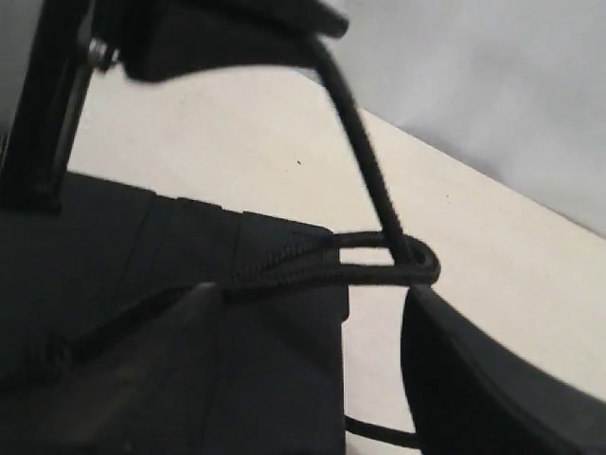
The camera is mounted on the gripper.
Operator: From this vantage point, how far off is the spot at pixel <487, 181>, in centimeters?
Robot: Maybe 47.9 centimeters.
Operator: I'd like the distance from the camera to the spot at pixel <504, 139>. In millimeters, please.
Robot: Its depth is about 483 millimeters.
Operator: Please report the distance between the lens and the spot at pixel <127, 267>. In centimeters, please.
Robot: Estimated at 22.4 centimeters.
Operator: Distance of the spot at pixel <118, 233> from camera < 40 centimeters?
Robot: Yes
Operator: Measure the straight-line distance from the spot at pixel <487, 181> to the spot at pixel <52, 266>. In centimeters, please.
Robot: Estimated: 40.5 centimeters.
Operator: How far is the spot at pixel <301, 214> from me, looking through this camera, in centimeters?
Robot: Close to 37.5 centimeters.
